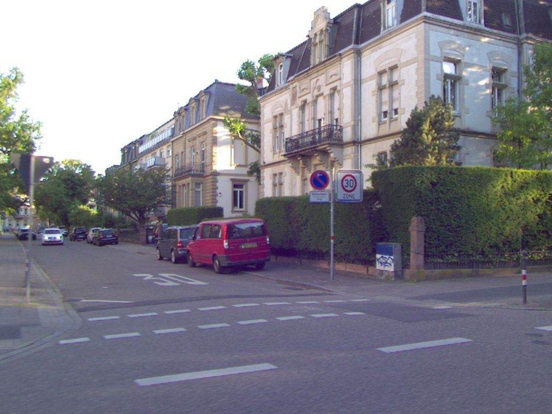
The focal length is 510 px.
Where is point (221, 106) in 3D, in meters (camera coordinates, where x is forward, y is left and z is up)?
(46.31, 4.94, 8.69)

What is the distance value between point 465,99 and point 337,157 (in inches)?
271

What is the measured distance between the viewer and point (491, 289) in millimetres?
12570

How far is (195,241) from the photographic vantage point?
20.4 m

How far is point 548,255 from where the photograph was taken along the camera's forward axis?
57.1ft

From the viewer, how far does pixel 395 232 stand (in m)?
15.3

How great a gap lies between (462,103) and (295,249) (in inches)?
421

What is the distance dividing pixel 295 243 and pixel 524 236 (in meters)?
7.83

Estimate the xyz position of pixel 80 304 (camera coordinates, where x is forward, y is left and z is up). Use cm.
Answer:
(1095, 419, -200)

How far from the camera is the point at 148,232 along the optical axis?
150 ft

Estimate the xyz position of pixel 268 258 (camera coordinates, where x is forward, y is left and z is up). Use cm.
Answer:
(1876, 28, -180)

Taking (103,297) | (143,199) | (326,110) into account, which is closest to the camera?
(103,297)

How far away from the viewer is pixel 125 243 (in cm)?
4410

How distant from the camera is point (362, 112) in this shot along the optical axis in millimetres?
26571

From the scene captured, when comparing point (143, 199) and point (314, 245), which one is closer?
point (314, 245)

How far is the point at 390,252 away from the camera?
49.3ft

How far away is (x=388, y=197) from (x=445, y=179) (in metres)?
1.73

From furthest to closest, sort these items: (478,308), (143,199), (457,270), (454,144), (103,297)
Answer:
1. (143,199)
2. (454,144)
3. (457,270)
4. (103,297)
5. (478,308)

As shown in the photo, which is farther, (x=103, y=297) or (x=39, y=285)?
(x=39, y=285)

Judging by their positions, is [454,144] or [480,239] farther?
[454,144]

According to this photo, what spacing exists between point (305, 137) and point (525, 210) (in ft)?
51.4

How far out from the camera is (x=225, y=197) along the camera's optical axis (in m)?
46.2

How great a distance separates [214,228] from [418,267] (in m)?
7.97
